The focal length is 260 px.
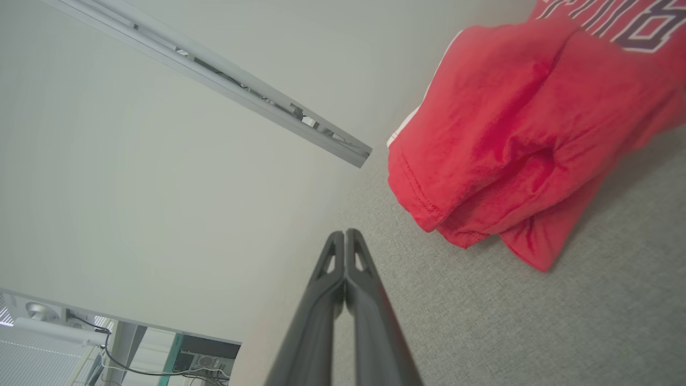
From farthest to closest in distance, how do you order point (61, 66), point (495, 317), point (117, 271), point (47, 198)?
point (117, 271) → point (47, 198) → point (61, 66) → point (495, 317)

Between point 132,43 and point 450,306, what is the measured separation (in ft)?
2.65

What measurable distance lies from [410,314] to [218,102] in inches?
27.23

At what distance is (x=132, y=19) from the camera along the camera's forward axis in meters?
0.55

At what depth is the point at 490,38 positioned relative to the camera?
0.581 feet

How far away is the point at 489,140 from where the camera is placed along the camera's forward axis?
0.16 m

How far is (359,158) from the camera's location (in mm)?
798

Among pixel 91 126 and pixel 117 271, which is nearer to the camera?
pixel 91 126

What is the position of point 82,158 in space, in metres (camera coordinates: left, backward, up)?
(0.714, -0.698, 0.150)

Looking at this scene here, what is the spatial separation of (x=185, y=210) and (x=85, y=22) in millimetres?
499

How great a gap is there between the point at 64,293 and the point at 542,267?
4.575 feet

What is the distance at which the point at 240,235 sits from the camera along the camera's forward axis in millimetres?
893

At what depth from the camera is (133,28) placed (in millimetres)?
562

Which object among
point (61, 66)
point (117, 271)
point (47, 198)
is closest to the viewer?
point (61, 66)

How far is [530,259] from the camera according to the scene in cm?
16.1

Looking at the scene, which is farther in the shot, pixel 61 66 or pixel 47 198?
pixel 47 198

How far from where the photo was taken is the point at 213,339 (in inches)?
42.01

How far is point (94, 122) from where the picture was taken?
2.152 ft

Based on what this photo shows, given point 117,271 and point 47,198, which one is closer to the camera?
point 47,198

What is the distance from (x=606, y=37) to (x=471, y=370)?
237 mm

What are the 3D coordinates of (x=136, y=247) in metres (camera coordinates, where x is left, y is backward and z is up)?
(0.689, -0.865, -0.117)

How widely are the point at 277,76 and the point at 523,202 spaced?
0.66 m

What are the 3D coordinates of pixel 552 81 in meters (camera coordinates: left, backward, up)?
(-0.125, -0.152, 0.078)
